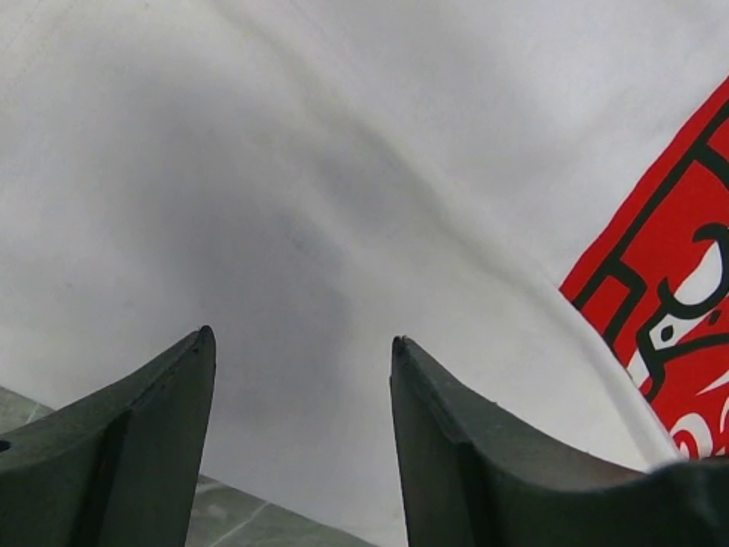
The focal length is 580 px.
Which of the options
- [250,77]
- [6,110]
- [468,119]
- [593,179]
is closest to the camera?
[6,110]

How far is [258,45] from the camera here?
16.1 centimetres

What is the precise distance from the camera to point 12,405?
0.17m

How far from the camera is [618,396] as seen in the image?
0.27 m

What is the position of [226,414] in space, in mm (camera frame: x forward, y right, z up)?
(196, -47, -49)

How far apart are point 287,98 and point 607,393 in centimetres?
19.7

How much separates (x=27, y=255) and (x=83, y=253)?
0.048ft

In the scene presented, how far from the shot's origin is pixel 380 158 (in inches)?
7.37

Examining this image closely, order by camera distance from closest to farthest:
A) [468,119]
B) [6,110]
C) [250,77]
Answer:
[6,110] < [250,77] < [468,119]

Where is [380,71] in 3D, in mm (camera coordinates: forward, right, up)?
(178, 5, 62)

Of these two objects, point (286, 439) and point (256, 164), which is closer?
point (256, 164)

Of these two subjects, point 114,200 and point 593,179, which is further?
point 593,179

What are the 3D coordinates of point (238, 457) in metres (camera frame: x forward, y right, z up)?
(0.203, -0.045, -0.066)

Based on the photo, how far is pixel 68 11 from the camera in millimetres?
140

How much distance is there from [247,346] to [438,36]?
0.12m

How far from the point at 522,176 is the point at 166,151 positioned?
4.86 inches

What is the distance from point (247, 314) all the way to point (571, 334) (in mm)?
139

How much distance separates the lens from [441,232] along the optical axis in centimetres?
20.6

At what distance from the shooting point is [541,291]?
0.766 feet

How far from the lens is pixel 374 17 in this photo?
17.1 centimetres

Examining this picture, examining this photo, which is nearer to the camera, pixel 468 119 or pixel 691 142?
pixel 468 119

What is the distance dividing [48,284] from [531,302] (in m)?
0.17

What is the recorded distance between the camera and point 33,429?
0.265 ft
